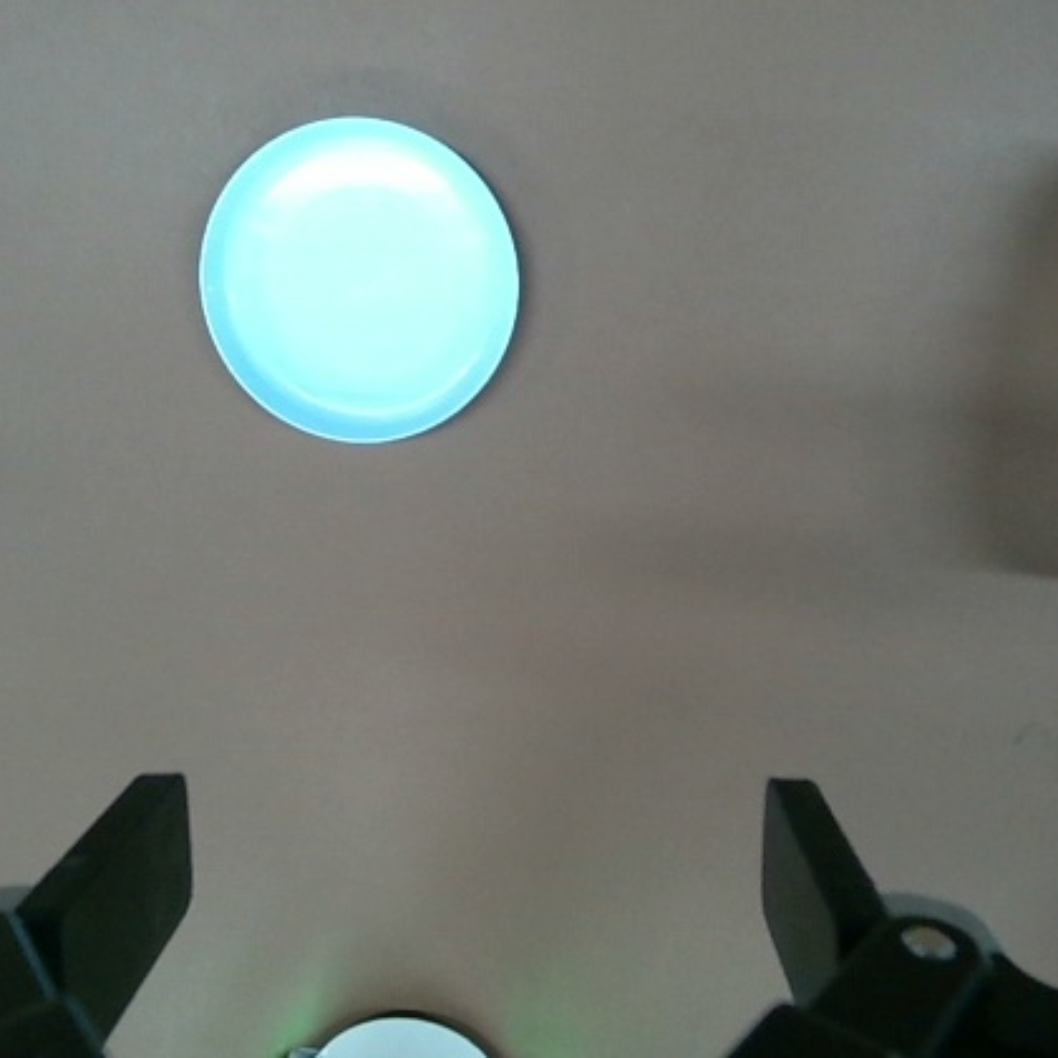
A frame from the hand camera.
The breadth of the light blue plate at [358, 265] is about 18.6 centimetres.
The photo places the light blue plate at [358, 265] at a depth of 57.5 centimetres.
